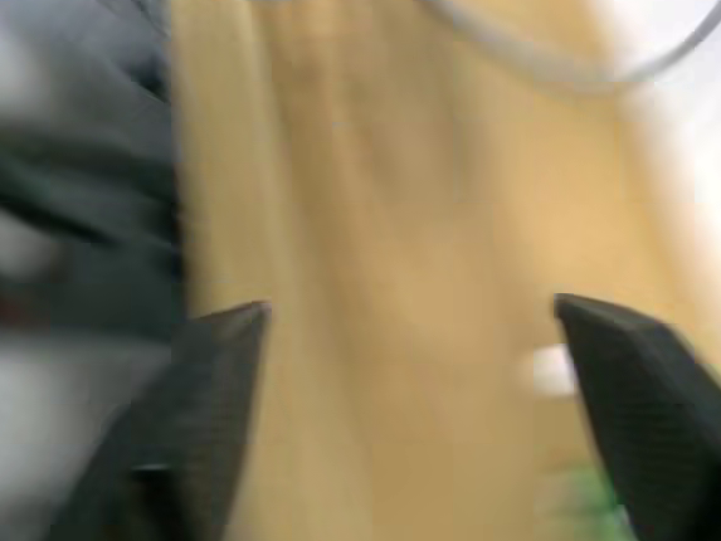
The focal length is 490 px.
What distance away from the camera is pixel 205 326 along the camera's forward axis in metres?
0.085

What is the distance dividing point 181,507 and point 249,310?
0.040 metres

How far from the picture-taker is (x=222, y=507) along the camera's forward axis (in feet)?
0.240

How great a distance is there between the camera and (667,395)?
0.065m

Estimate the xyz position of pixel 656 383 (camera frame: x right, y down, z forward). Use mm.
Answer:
(41, 16, 67)

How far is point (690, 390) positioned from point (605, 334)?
18 millimetres

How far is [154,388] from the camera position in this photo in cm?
7.0

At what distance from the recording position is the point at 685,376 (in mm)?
66

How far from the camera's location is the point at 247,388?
8.6 centimetres

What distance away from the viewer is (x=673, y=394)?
6.4 cm

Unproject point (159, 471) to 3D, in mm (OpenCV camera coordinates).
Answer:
(-24, 24, 58)

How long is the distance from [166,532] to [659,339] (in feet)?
0.244

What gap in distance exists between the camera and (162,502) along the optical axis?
0.060m

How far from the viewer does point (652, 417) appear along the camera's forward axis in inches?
2.74

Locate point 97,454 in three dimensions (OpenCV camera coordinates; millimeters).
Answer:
(-33, 23, 62)
